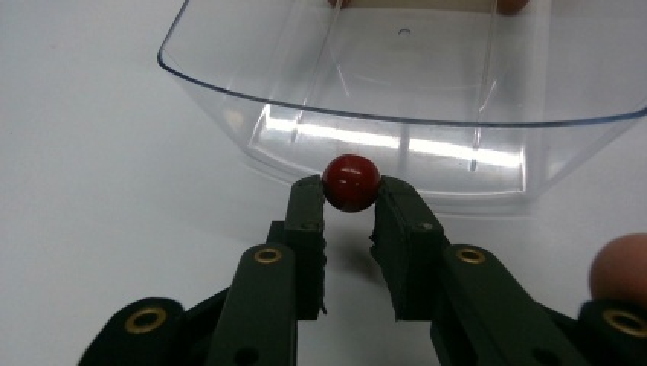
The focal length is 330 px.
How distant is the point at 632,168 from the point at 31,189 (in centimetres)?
26.1

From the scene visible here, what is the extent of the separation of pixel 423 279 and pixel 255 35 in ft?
0.59

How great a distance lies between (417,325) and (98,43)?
0.26 m

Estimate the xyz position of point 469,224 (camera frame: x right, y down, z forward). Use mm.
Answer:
(52, 15, 118)

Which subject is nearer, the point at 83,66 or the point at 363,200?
the point at 363,200

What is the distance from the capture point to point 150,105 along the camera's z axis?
18.2 cm

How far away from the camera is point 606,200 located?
115 millimetres

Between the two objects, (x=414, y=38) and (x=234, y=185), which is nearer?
(x=234, y=185)

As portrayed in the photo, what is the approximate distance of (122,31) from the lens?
23.0 cm

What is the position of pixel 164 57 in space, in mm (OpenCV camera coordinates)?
(-99, -78, 205)

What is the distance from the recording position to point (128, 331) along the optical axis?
5.3 centimetres

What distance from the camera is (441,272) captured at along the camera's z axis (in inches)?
2.72

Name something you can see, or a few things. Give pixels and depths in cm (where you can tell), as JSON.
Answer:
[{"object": "clear tray", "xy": [229, 81]}, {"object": "small red ball", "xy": [351, 182], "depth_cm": 8.9}, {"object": "desk", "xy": [98, 189], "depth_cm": 15.6}]

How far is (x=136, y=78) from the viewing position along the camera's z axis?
0.650 ft

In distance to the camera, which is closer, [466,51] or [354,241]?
[354,241]

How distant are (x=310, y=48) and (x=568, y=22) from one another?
0.429ft

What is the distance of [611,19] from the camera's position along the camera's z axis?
15.9cm

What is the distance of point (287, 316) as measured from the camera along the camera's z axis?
0.173 feet
